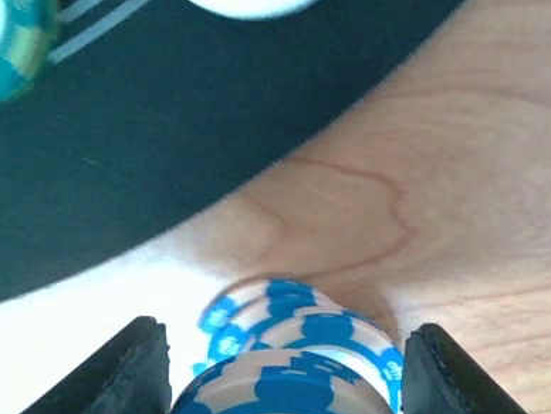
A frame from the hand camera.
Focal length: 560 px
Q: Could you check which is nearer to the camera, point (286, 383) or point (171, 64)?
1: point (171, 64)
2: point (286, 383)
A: 2
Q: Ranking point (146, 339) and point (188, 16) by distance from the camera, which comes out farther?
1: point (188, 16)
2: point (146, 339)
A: 1
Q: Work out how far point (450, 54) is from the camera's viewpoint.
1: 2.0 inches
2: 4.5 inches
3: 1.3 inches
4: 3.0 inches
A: 2
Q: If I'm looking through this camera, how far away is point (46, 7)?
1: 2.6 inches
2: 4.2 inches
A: 2
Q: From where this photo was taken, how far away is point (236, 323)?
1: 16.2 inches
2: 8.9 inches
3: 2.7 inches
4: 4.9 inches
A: 4
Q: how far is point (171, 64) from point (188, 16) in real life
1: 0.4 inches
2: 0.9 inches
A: 1
